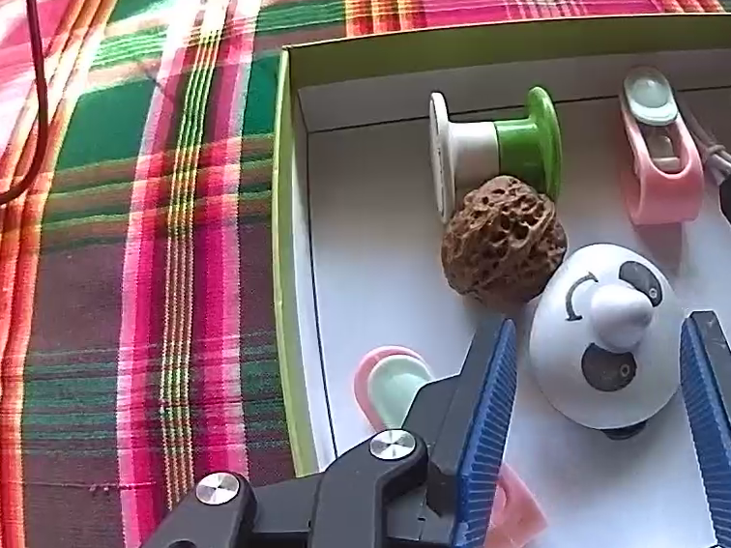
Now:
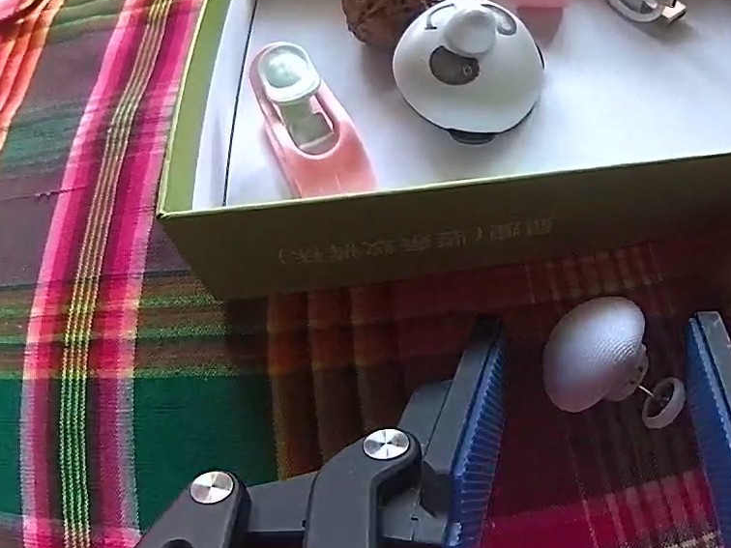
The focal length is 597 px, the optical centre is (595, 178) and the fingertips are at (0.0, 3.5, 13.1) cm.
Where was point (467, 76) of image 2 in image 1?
[624, 379]
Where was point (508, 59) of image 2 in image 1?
[660, 340]
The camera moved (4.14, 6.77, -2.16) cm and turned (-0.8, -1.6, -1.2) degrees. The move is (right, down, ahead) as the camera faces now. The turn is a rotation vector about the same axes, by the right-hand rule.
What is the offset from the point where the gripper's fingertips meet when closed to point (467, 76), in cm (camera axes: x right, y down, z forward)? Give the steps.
Same point in image 1: (624, 379)
Lens distortion: small
With the camera's turn undone = (624, 379) rotated by (0.8, 1.6, 1.2) degrees = (636, 371)
Disparity in y = 371 − 76 = 295 px
Pixels from centre = 371 − 178 = 193 px
Depth = (focal length × move down − pixels from centre × move ahead) ÷ disparity = (597 × 6.77 − 193 × (-2.16)) ÷ 295 = (4041.69 − (-416.88)) ÷ 295 = 4458.57 ÷ 295 = 15.1 cm
Right of the camera = (x − centre x) × depth ÷ focal length = (467 − 595) × 15.1 ÷ 597 = -3.2 cm
Down from the camera = (y − centre y) × depth ÷ focal length = (76 − 178) × 15.1 ÷ 597 = -2.6 cm
From the fingertips = (right, down, depth) − fingertips = (-3.2, -2.6, 15.1) − (0.0, 3.5, 13.1) = (-3.2, -6.1, 2.0) cm
Between the fingers? no
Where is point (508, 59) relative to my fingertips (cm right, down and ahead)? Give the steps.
Same point in image 1: (660, 340)
Lens distortion: small
With the camera's turn undone = (660, 340) rotated by (0.8, 1.6, 1.2) degrees = (673, 333)
Disparity in y = 333 − 59 = 274 px
Pixels from centre = 333 − 178 = 155 px
Depth = (focal length × move down − pixels from centre × move ahead) ÷ disparity = (597 × 6.77 − 155 × (-2.16)) ÷ 274 = (4041.69 − (-334.8)) ÷ 274 = 4376.49 ÷ 274 = 16.0 cm
Right of the camera = (x − centre x) × depth ÷ focal length = (508 − 595) × 16.0 ÷ 597 = -2.3 cm
Down from the camera = (y − centre y) × depth ÷ focal length = (59 − 178) × 16.0 ÷ 597 = -3.2 cm
From the fingertips = (right, down, depth) − fingertips = (-2.3, -3.2, 16.0) − (0.0, 3.5, 13.1) = (-2.3, -6.7, 2.9) cm
Between the fingers? no
